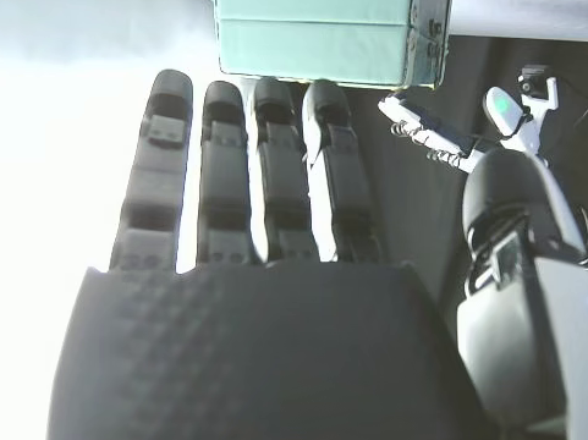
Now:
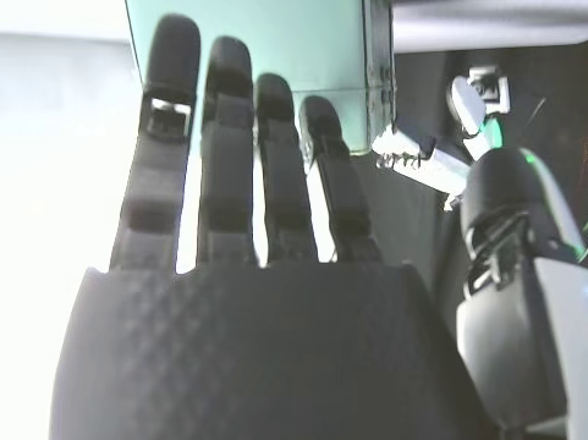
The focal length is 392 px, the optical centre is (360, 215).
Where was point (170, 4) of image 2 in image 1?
out of view
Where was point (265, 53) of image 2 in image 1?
out of view
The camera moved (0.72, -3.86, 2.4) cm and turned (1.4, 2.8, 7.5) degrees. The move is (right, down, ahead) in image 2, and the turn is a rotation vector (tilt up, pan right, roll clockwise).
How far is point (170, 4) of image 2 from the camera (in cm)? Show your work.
In image 1: out of view, so can't triangulate
Estimated depth ≈ 18.6 cm
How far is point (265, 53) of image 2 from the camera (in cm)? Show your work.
In image 1: out of view, so can't triangulate
Estimated depth ≈ 18.6 cm
